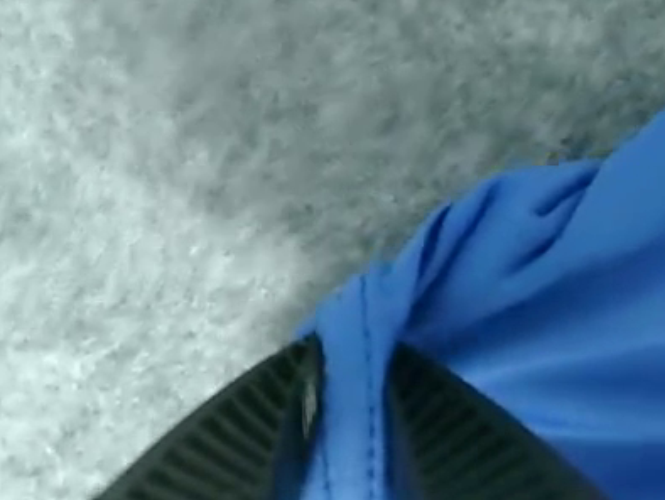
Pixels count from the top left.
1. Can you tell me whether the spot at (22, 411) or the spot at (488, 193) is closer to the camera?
The spot at (488, 193).
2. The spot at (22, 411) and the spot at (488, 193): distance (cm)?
10 cm.
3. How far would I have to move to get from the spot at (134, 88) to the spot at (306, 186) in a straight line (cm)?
3 cm.
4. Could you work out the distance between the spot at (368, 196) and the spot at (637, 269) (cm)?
5 cm.
